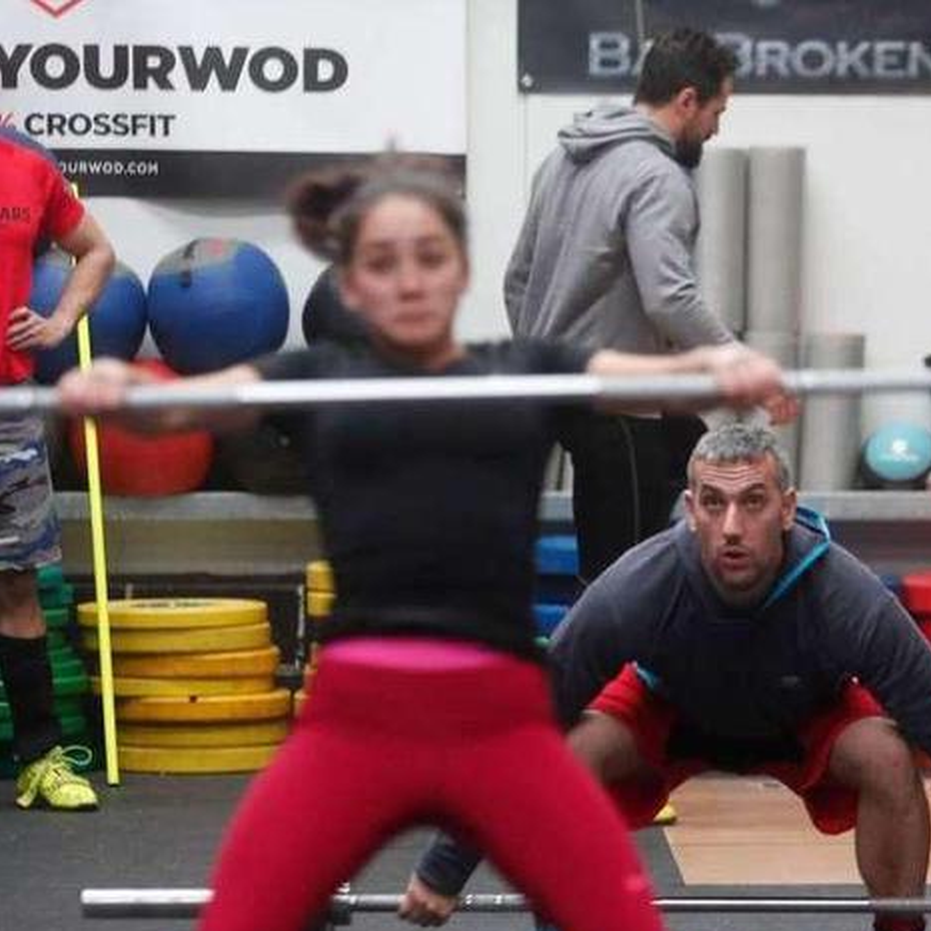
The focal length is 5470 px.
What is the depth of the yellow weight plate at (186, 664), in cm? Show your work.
Edges: (114, 671), (279, 660)
True size ≈ 38.8 cm
Size in the image = √((279 − 114)² + (671 − 660)²) = 165 px
Depth = focal length × true size / size in the image = 5470 × 38.8 / 165 = 1286.3 cm
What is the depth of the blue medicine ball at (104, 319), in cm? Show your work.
Edges: (51, 250), (51, 384)
True size ≈ 31.7 cm
Size in the image = 384 − 250 = 134 px
Depth = focal length × true size / size in the image = 5470 × 31.7 / 134 = 1294.0 cm
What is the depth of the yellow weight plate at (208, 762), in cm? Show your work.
Edges: (119, 760), (269, 760)
True size ≈ 35.3 cm
Size in the image = 269 − 119 = 150 px
Depth = focal length × true size / size in the image = 5470 × 35.3 / 150 = 1287.3 cm
